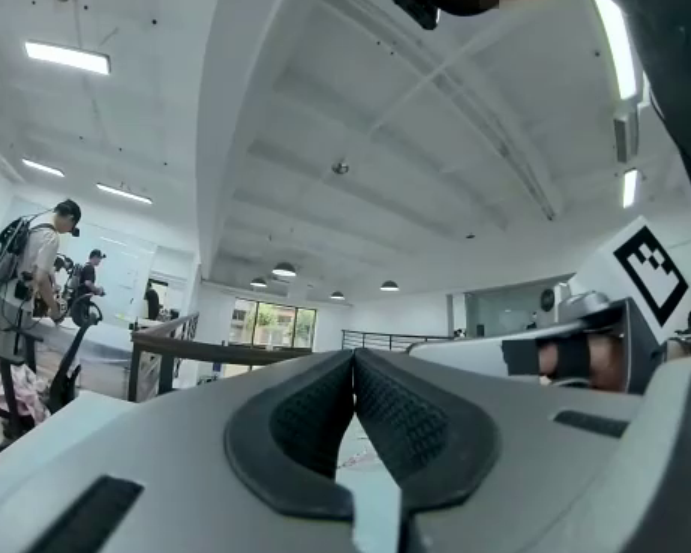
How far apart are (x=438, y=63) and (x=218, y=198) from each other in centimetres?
237.8

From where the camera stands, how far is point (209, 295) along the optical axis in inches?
248.27

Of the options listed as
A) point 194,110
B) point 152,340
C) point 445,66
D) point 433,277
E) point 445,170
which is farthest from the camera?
point 433,277

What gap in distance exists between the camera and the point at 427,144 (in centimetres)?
273.4

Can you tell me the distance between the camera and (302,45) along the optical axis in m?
1.54

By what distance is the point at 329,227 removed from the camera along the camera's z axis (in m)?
5.41

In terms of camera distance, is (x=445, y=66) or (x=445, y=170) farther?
(x=445, y=170)

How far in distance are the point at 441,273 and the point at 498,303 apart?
6.686ft

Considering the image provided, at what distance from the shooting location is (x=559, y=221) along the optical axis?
387.2cm

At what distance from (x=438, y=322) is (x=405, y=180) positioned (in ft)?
13.99

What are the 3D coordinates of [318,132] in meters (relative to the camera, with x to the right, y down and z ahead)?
(-0.393, -1.989, 2.761)

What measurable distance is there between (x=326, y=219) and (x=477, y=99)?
159.96 inches

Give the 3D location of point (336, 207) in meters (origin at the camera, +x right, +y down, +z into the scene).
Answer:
(-0.201, -1.483, 4.723)

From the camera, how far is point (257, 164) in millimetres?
3445

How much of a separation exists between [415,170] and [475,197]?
1638 mm

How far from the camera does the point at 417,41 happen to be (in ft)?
4.07

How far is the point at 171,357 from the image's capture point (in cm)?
89.3

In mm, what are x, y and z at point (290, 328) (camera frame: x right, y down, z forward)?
(-1721, 1652, 6992)

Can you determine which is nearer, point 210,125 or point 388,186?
point 210,125

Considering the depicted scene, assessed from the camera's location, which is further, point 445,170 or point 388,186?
point 388,186

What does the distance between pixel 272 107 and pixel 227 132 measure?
1.84 m

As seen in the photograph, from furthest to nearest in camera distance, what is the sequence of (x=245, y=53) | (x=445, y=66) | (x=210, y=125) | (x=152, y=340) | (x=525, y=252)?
(x=525, y=252) → (x=445, y=66) → (x=210, y=125) → (x=152, y=340) → (x=245, y=53)

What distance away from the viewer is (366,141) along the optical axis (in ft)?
8.93
